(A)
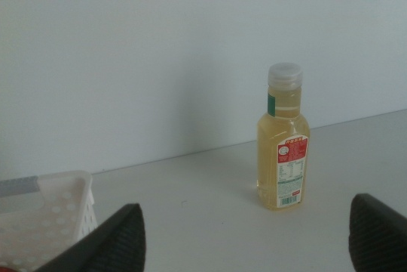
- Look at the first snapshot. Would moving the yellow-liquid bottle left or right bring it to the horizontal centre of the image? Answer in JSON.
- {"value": "left"}
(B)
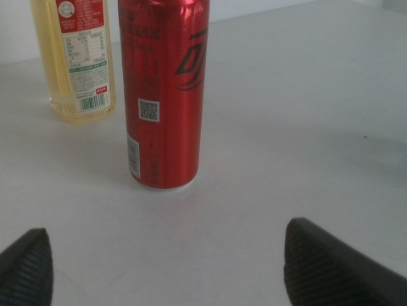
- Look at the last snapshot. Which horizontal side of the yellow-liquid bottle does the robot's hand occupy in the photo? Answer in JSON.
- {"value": "right"}
